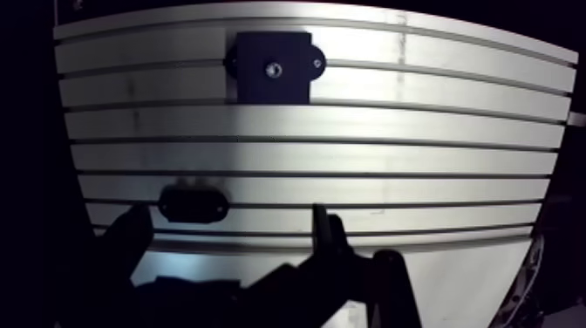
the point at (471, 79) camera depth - 0.394 m
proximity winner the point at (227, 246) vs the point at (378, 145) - The point at (378, 145)
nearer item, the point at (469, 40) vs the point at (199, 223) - The point at (469, 40)
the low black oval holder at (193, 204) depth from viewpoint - 0.454 m
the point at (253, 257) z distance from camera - 0.496 m
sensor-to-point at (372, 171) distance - 0.450 m
